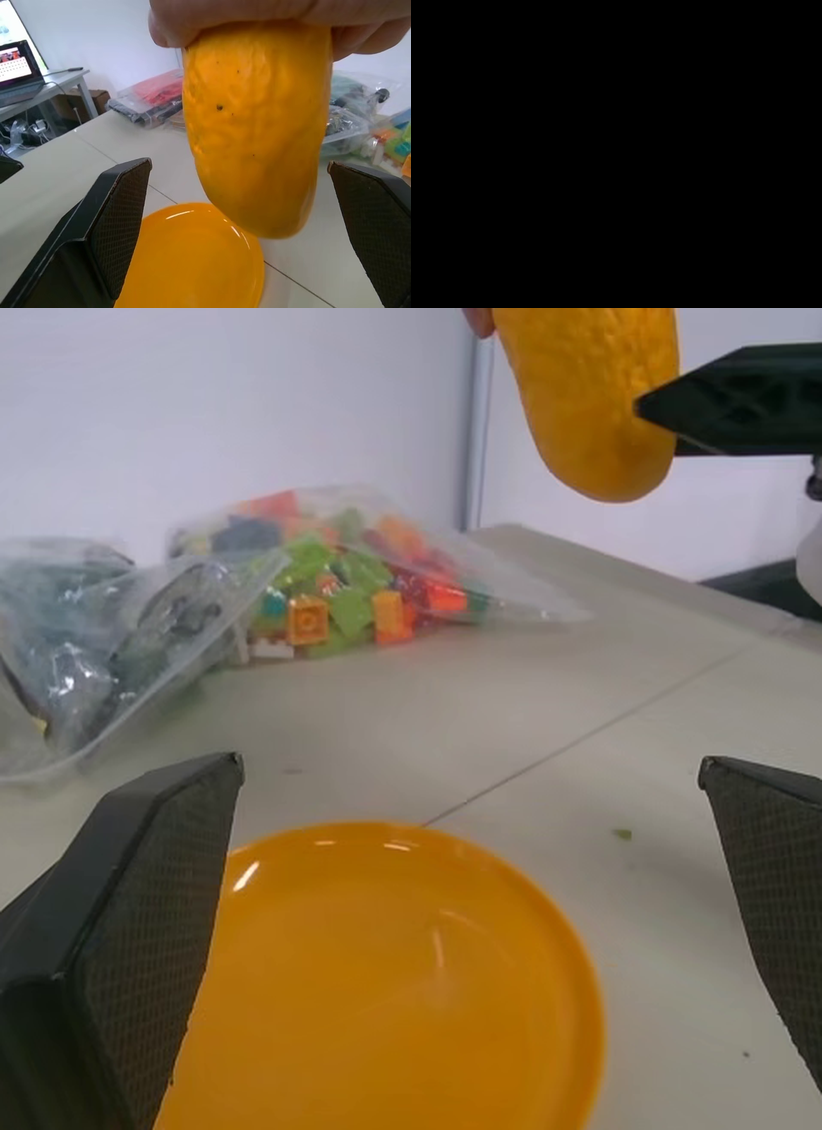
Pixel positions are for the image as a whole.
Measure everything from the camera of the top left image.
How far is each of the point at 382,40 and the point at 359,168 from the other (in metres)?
0.042

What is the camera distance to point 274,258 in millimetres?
309

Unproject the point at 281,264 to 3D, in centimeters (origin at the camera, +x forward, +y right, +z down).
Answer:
(30.2, 9.5, 13.3)

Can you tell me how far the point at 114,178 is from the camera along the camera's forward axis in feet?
0.245

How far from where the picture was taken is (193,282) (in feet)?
0.999

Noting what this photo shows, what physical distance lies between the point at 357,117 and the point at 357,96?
0.093 m

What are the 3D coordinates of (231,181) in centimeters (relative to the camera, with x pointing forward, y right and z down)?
(7.9, 0.9, 0.9)

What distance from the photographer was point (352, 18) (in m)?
0.061

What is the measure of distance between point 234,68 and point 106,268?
62mm

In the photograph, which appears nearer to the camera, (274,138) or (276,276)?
(274,138)

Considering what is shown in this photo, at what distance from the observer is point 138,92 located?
756 mm

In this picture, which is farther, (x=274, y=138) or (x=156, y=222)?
(x=156, y=222)

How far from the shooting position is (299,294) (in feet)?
0.895

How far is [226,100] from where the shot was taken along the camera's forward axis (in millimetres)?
71

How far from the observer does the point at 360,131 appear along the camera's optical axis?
378 mm

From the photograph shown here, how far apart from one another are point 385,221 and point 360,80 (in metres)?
0.541

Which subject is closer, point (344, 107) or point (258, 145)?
point (258, 145)
